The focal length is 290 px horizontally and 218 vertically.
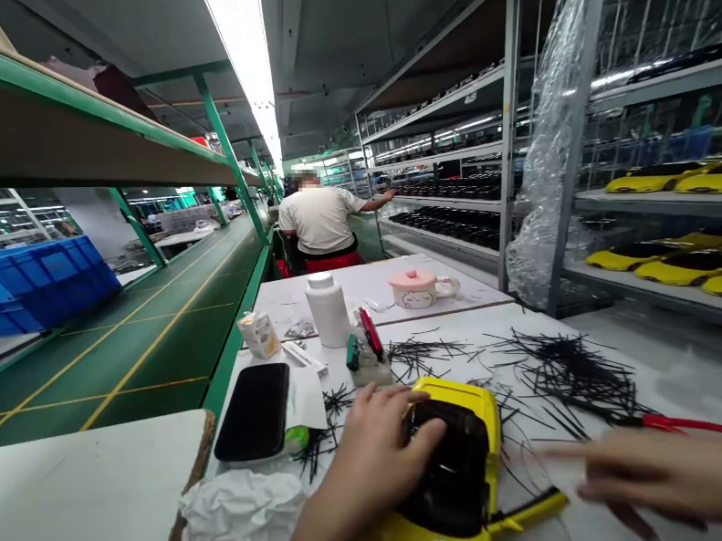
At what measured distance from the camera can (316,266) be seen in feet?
5.999

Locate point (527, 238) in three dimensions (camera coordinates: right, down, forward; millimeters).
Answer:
(484, -127, 962)

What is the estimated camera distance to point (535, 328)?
565 millimetres

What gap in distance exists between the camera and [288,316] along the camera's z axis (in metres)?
0.718

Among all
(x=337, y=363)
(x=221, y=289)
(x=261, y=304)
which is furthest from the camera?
(x=221, y=289)

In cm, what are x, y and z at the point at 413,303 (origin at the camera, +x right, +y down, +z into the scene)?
(11.3, 10.0, 68.0)

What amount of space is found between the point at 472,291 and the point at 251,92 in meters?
1.604

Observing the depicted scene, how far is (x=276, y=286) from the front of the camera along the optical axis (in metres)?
0.966

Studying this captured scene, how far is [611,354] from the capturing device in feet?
1.607

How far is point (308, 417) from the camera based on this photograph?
361 millimetres

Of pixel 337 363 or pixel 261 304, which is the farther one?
pixel 261 304

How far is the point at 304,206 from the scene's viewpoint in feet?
5.724

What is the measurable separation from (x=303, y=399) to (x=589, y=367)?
1.329 feet

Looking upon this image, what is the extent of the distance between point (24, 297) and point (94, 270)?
0.948ft

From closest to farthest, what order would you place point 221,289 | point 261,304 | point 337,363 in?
point 337,363, point 261,304, point 221,289

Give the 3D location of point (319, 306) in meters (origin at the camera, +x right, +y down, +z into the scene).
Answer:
(-0.074, 0.086, 0.509)

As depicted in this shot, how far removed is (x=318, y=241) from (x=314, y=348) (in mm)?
1313

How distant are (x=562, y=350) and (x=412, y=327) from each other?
0.765ft

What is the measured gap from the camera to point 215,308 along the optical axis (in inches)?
32.05

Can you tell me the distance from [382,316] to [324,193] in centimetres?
138.6

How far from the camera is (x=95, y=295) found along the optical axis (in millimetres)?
1056
